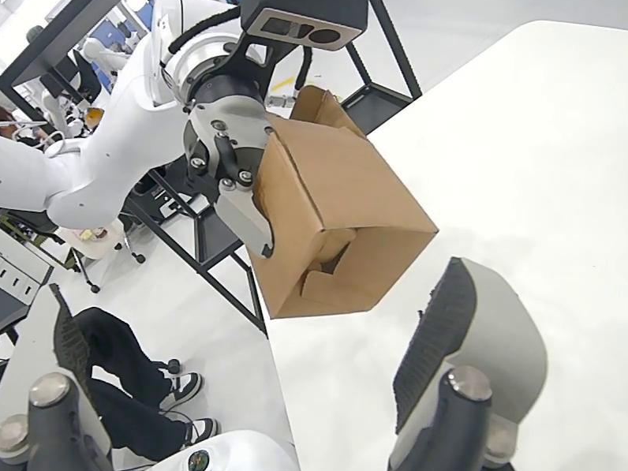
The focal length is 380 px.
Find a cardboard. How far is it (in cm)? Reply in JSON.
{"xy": [348, 225], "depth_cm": 19.4}
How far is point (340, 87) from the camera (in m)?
2.380
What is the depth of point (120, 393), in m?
0.976
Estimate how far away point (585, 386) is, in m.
0.264
